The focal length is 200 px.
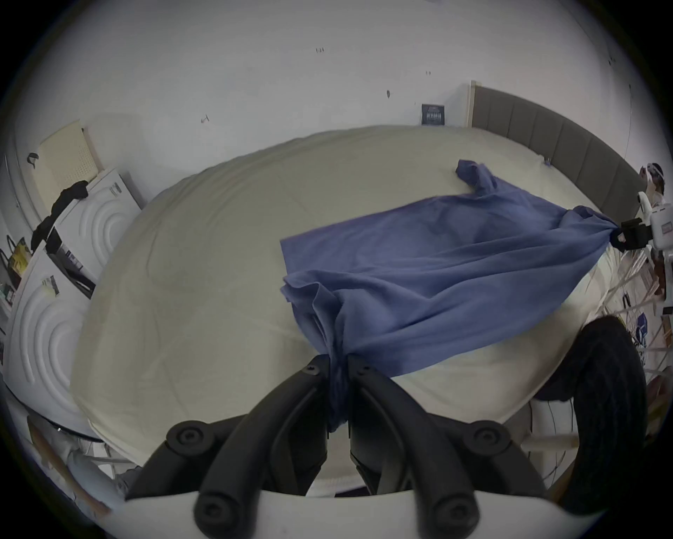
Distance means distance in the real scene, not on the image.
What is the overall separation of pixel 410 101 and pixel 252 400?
138.7 cm

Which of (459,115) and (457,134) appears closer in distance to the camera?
(457,134)

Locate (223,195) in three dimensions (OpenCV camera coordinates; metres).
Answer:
(-0.338, -0.220, 0.510)

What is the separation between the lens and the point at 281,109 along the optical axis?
0.765 meters

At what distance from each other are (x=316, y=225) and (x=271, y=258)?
0.326 ft

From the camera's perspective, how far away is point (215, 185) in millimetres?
591

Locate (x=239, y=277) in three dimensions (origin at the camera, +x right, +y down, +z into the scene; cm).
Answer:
(-15.8, 1.3, 30.1)

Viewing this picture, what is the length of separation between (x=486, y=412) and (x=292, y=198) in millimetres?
508

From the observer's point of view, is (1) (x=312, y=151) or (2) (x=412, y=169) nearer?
(2) (x=412, y=169)

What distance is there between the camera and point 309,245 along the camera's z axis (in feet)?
1.011

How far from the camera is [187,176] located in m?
0.860

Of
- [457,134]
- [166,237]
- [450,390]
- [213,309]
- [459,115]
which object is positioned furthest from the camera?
[459,115]

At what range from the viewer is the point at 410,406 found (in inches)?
2.35

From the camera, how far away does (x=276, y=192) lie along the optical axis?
0.463 meters

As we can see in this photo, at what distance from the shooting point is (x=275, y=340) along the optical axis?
9.08 inches

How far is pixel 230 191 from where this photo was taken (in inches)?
20.58

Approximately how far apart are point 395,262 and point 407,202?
18.9cm

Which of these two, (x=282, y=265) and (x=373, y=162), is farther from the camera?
(x=373, y=162)

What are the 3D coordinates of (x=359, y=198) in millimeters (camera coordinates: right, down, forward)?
(48, -147, 395)

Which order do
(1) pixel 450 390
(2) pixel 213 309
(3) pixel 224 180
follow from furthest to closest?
(3) pixel 224 180 → (2) pixel 213 309 → (1) pixel 450 390

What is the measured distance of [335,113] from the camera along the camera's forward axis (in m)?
0.838

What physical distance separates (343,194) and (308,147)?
1.407 ft

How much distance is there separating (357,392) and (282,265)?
0.836 feet
